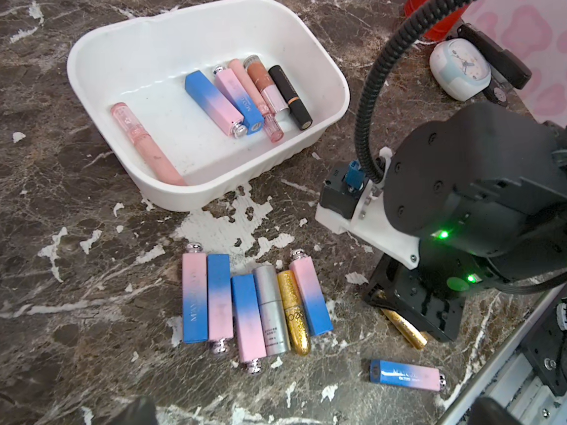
If this photo were printed and then turned round through a half circle, which side would the white storage box @ (x=137, y=33) be on, right or left? Answer: right
Hand placement for shoving the pink-and-blue lipstick away from the gripper: right or left side of it, from the camera's view? Answer: left
